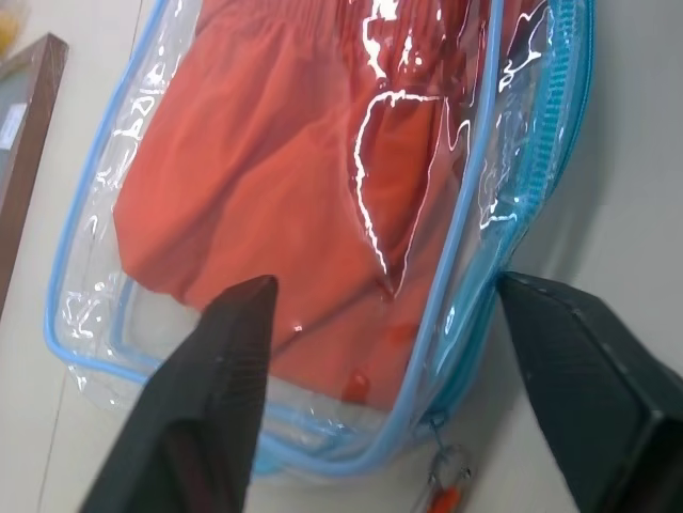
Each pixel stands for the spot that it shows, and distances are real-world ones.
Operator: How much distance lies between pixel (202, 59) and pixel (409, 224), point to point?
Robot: about 11.8 centimetres
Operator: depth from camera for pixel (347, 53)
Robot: about 15.1 centimetres
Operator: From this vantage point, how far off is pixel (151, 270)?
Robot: about 17.2 centimetres
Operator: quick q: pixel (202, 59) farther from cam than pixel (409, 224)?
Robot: yes
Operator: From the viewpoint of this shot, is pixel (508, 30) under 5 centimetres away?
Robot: no
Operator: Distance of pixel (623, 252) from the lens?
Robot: about 11.1 centimetres
